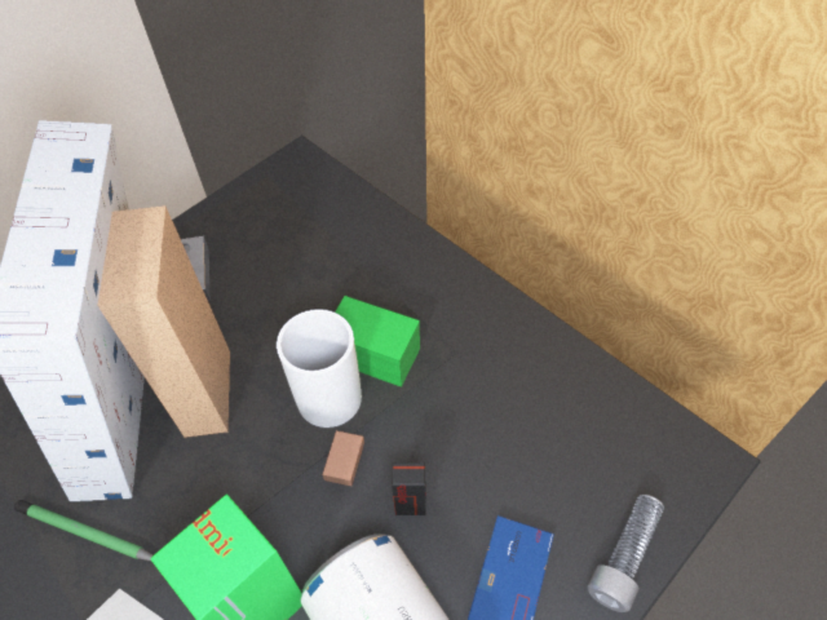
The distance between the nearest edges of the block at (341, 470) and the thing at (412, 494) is 35 mm.
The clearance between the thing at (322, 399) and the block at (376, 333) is 5 mm.
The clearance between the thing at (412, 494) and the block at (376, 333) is 94 mm.
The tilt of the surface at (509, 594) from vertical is 90 degrees.
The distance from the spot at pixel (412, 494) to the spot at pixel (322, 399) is 101 mm.
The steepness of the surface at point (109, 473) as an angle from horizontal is 90 degrees.
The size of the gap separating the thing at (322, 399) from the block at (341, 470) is 10 mm.
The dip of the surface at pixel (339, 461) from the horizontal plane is 0 degrees.
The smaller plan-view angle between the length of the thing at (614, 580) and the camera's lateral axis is 58 degrees.
